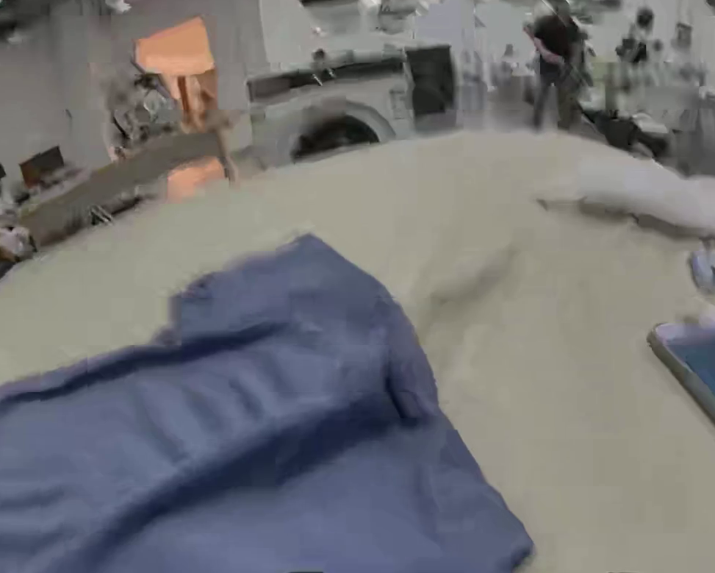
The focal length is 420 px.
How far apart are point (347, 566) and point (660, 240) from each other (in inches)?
17.05

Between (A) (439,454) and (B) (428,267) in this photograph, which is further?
(B) (428,267)

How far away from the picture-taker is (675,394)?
19.1cm

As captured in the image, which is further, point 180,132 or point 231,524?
point 180,132

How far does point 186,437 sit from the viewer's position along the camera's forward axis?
234 mm

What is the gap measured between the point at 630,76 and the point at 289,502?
188.05 inches

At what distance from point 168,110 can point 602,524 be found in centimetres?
165.9

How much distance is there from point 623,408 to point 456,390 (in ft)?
0.331

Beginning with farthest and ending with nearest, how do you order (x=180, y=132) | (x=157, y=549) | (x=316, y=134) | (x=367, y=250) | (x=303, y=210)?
(x=316, y=134)
(x=180, y=132)
(x=303, y=210)
(x=367, y=250)
(x=157, y=549)

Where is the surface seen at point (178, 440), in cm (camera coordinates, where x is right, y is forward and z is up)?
(-11.3, 23.4, -8.5)

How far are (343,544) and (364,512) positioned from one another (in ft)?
0.056

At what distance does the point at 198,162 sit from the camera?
55.23 inches

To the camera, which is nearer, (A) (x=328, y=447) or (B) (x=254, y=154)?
(A) (x=328, y=447)

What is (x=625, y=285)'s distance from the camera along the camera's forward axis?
0.301m

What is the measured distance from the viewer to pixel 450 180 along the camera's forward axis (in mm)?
645

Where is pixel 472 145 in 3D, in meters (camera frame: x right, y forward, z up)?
(0.249, 0.932, 0.338)

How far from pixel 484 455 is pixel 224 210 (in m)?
0.710

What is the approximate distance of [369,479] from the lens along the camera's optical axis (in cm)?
18.9

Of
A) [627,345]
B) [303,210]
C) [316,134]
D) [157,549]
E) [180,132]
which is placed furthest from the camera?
[316,134]

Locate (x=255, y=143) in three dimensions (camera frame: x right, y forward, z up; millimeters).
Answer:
(-408, 1582, 560)

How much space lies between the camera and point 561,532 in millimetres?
144

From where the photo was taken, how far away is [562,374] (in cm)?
23.0

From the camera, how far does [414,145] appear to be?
1011mm
